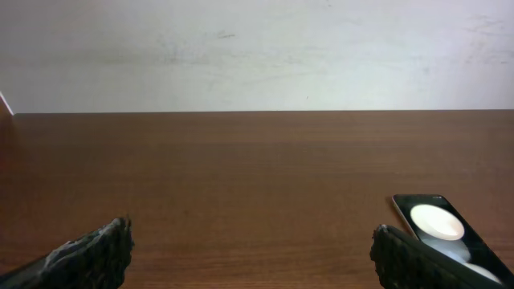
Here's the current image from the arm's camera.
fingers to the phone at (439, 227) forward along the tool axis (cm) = 16.4
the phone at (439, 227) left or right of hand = right
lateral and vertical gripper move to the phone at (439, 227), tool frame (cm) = 21.8 to the right, 15.2 down
